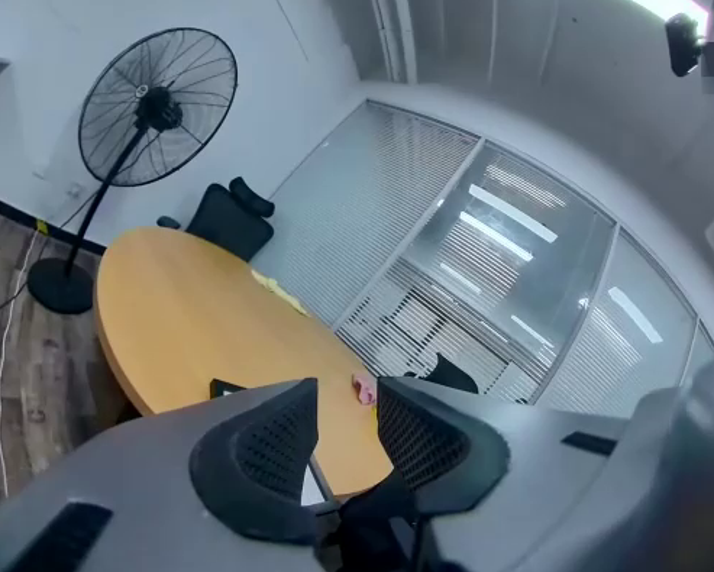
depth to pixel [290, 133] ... 1.46 meters
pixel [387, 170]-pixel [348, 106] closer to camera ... pixel [387, 170]
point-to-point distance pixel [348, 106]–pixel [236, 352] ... 2.16 meters
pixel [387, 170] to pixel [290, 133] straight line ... 0.85 meters
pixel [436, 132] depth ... 1.37 meters
